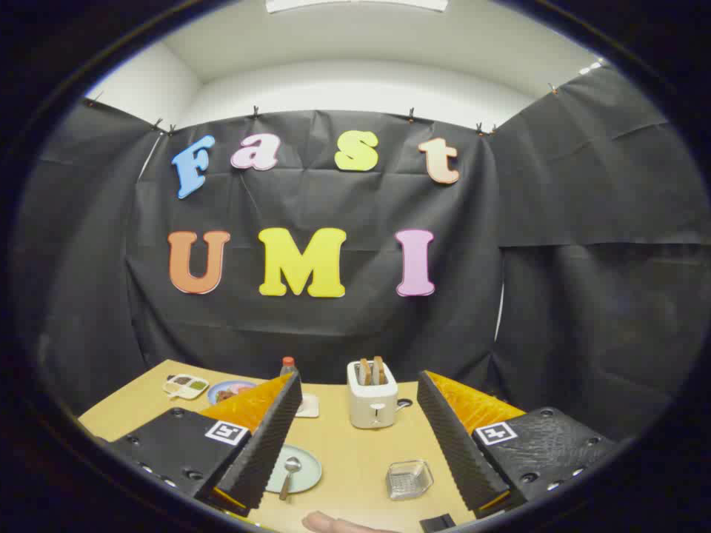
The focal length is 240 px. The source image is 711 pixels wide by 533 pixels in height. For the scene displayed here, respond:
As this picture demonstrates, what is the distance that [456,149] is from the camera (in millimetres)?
1013

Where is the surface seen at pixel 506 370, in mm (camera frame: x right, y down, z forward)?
(679, 540, 821)

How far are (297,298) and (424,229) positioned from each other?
63.5 cm

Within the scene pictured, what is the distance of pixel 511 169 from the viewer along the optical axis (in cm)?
84.9

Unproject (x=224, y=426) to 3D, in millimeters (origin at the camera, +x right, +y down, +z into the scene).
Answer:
(-53, 72, 62)

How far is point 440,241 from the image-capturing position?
3.234ft

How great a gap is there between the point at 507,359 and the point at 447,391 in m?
1.04

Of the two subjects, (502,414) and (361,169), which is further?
(361,169)

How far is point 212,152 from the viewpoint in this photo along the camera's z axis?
923 mm

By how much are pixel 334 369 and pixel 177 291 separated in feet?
2.73

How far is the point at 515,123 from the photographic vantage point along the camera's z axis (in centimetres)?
72.7

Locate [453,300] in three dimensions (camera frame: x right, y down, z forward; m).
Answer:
(0.433, 0.174, 0.985)

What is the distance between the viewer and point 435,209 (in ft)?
3.29

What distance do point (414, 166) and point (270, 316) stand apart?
3.314 feet

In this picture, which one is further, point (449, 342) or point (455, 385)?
point (449, 342)

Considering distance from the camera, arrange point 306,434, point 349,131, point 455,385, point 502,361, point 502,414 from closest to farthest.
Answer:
point 502,414, point 455,385, point 306,434, point 502,361, point 349,131

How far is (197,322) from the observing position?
0.88 m

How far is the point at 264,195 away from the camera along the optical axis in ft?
3.14

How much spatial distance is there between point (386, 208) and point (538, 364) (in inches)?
39.21

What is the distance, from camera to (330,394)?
73.7 centimetres

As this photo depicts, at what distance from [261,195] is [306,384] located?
918mm

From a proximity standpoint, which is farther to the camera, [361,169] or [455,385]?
[361,169]

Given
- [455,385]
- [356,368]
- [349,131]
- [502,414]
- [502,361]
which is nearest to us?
[502,414]
